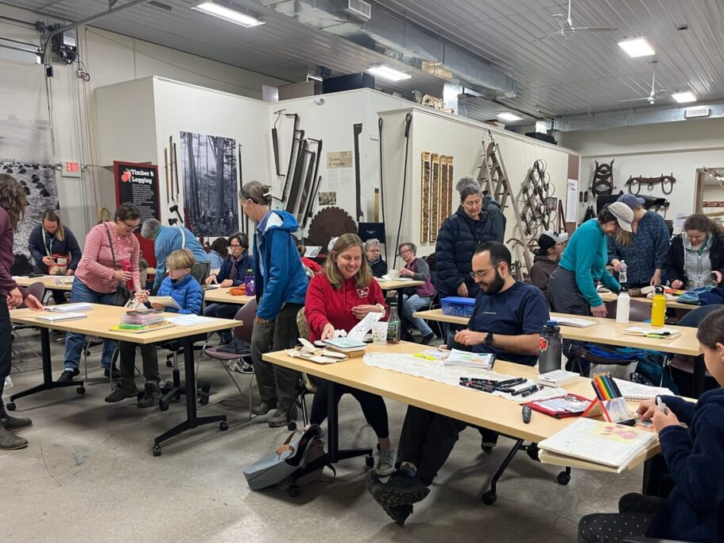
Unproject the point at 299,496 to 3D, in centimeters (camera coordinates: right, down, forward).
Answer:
(-33, 117, 286)

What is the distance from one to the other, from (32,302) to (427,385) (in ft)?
10.3

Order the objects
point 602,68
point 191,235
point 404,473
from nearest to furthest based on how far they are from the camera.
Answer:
1. point 404,473
2. point 191,235
3. point 602,68

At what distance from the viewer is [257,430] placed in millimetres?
3751

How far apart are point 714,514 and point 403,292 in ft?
16.4

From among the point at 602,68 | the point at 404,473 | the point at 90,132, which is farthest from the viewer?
the point at 602,68

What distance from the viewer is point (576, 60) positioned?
28.9 feet

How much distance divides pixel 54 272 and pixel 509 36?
6.62m

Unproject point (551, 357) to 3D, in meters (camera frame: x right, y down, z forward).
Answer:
(0.86, 0.39, 2.50)

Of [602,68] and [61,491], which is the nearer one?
[61,491]

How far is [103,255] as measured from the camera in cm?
455

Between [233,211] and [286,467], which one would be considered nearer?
[286,467]

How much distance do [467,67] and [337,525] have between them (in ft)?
24.3

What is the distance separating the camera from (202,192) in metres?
7.57

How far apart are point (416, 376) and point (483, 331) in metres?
0.65

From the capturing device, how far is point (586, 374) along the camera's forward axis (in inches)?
159

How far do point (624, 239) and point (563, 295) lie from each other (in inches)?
32.6

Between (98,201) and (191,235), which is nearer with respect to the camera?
(191,235)

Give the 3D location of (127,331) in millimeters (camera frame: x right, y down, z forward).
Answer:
(-1442, 366, 3375)

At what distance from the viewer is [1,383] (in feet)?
11.0

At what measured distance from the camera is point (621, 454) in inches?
61.6

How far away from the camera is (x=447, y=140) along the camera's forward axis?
8133 mm

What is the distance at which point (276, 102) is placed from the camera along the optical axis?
27.1ft
